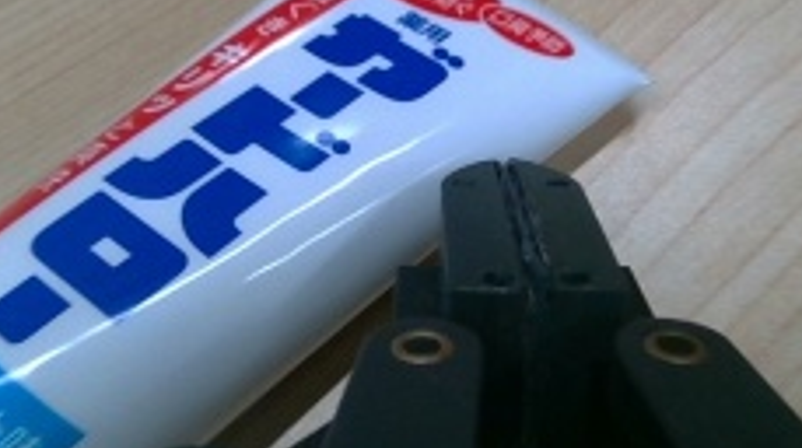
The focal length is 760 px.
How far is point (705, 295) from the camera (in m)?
0.118
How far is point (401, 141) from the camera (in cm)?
10.6
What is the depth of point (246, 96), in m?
0.111
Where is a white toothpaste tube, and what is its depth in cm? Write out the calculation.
Pixel: (208, 236)
Edges: (42, 184), (227, 417)
Span in the image = sqrt((227 - 42)^2 + (417 - 184)^2) = 298 px
Actual span: about 4.0 cm
Depth = focal length * actual span / span in the image = 760 * 4.0 / 298 = 10.2 cm
